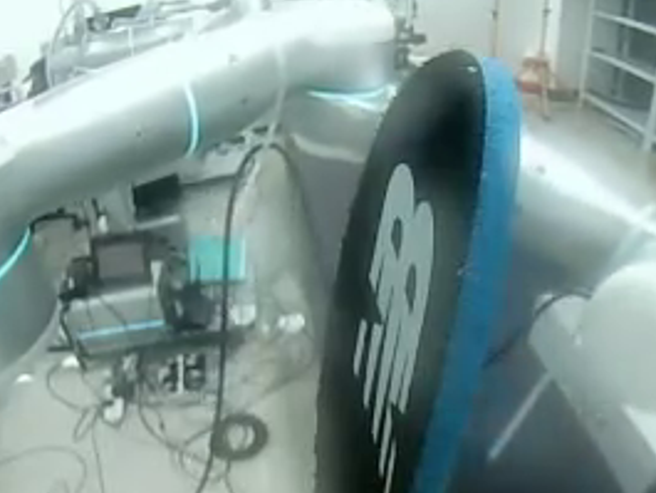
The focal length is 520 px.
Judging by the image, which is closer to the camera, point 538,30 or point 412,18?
point 412,18

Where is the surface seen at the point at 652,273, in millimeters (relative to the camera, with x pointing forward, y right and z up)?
(263, 187, -8)

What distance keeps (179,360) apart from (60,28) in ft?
4.427

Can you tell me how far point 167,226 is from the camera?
2379 mm

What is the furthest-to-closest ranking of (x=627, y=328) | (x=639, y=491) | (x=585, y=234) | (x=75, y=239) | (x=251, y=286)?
(x=75, y=239) > (x=251, y=286) > (x=639, y=491) > (x=585, y=234) > (x=627, y=328)

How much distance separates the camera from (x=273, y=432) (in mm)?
1662

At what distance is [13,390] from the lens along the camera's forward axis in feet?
6.470

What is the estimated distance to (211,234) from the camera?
2.719 meters

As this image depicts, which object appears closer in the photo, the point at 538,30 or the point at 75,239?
the point at 75,239

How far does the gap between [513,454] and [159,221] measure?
2062 millimetres

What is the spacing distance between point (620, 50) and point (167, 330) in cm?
474.3

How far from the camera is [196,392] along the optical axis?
1845mm

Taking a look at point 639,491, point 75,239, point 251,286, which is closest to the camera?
point 639,491

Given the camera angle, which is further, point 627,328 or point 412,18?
point 412,18

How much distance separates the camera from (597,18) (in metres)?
4.328

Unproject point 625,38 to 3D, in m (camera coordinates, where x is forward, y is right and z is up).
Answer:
(4.214, 2.722, 2.185)

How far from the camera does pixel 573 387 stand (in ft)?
2.369

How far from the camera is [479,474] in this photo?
25.55 inches

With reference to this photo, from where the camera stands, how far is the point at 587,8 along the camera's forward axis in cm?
434.8

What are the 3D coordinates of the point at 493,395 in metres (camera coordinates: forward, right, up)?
(0.772, 0.261, -0.231)

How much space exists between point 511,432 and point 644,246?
1.595ft

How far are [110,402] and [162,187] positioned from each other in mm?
1054

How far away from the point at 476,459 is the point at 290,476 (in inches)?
38.99
